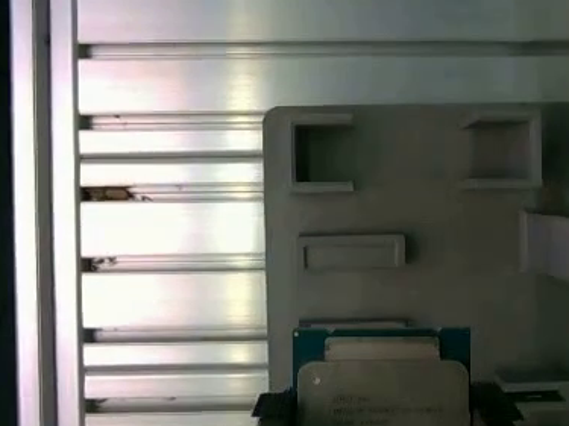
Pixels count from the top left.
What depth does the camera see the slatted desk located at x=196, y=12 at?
Around 33.6 centimetres.
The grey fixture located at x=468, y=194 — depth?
Around 32.3 centimetres.
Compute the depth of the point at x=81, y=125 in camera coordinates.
Around 34.6 centimetres.
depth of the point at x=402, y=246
Around 31.6 centimetres.
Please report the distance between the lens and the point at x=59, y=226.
Around 34.7 centimetres.
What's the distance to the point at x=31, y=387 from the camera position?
Around 35.1 centimetres.
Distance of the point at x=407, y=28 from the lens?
Around 32.7 centimetres.
